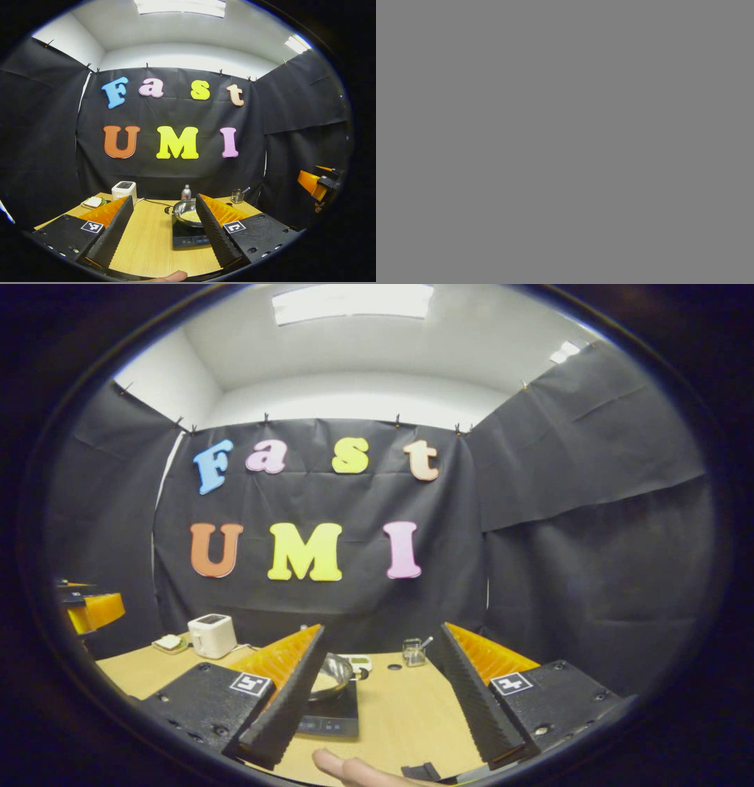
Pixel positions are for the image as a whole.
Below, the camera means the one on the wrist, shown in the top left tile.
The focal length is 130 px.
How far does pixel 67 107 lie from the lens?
63.2cm

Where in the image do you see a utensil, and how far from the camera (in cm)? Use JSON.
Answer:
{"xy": [237, 196], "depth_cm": 79.1}

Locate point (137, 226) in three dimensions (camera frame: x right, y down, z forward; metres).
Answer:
(-0.220, 0.473, 0.429)

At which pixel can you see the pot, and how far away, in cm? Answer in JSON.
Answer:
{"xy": [188, 211], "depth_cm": 53.0}

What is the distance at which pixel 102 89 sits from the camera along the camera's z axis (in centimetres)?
91.4

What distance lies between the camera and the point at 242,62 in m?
1.413

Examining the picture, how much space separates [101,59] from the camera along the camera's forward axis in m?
1.311

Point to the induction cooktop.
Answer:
[188,237]

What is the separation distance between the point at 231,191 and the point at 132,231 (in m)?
0.946

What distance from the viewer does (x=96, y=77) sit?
0.891 metres

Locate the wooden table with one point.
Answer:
(149, 243)

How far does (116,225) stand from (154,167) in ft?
3.109

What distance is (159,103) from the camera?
1046 mm

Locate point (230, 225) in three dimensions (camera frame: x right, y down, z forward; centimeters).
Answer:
(3.4, 6.7, 6.6)

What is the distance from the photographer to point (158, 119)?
1.032 m

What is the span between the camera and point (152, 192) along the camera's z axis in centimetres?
93.2

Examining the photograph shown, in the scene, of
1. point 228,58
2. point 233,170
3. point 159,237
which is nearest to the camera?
point 159,237

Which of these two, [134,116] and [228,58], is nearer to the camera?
[134,116]

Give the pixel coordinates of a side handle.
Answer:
(166,210)

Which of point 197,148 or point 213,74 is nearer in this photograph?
point 197,148

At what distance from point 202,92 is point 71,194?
161.1cm

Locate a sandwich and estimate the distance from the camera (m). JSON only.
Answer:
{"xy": [93, 202], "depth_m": 0.496}

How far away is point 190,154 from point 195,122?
321 millimetres
